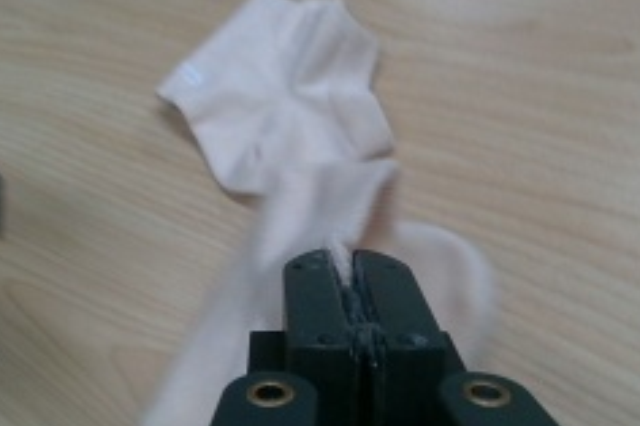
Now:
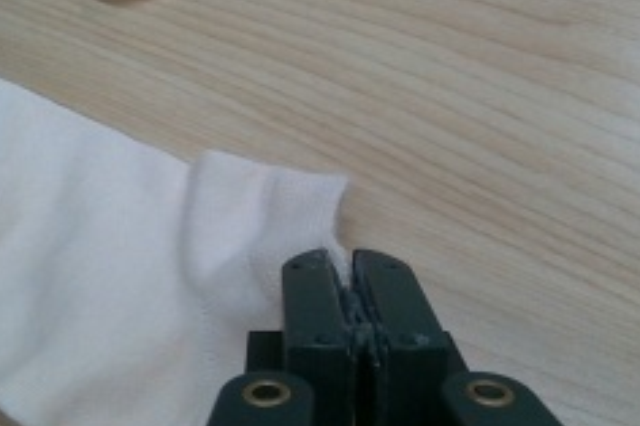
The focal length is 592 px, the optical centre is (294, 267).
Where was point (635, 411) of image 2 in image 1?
out of view
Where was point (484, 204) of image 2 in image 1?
out of view
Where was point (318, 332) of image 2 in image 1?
on the gripper
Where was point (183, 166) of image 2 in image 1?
hidden
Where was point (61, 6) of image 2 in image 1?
[200, 207]
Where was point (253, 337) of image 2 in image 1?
on the gripper
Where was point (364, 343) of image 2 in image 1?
on the gripper
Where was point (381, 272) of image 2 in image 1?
on the gripper
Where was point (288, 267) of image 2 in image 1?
on the gripper
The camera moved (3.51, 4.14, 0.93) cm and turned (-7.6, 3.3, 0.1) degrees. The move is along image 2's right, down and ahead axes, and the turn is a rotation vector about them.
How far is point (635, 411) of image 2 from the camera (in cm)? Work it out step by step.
In image 1: out of view, so can't triangulate
Depth ~ 12.3 cm
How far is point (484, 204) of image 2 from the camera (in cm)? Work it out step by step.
In image 1: out of view, so can't triangulate
Depth ~ 15.2 cm
